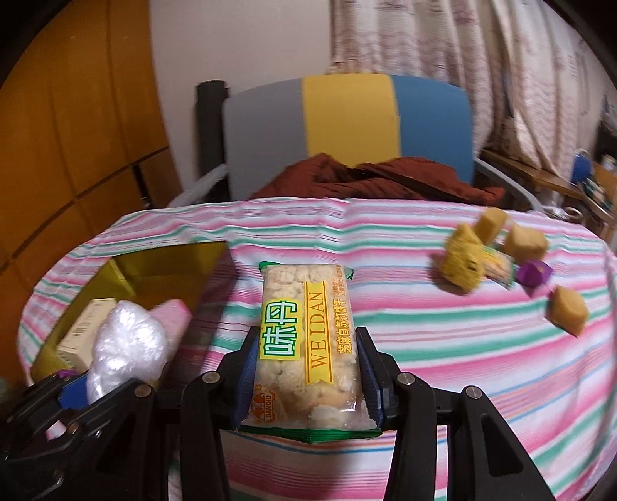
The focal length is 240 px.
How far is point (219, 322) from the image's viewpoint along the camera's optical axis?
0.765 ft

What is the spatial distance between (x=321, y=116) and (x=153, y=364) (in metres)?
0.968

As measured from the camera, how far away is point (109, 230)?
574 mm

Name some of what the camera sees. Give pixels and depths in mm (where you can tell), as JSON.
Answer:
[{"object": "small packet", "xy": [498, 266], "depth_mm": 238}, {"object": "bag", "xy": [123, 347], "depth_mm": 95}, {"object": "clear cracker packet", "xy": [309, 339]}, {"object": "striped cloth", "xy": [463, 347], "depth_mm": 179}]

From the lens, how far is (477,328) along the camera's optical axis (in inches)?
7.56

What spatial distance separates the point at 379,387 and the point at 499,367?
0.181m

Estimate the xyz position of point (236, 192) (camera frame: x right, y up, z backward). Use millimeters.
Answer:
(-316, 348, -1003)

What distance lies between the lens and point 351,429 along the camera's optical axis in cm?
7.5

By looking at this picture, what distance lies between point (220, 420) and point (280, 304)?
6.8 centimetres

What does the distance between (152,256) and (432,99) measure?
3.583ft

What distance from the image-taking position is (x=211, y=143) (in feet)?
3.194

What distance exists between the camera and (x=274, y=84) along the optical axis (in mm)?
781

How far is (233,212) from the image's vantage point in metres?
0.458

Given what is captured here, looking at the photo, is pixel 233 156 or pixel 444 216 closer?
pixel 444 216

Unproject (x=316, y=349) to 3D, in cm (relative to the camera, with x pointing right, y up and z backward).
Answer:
(0.4, -3.5, -10.1)

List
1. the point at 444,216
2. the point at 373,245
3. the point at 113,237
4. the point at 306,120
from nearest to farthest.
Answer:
the point at 373,245 → the point at 444,216 → the point at 113,237 → the point at 306,120

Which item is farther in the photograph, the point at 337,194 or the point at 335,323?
the point at 337,194

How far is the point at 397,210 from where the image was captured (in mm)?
395
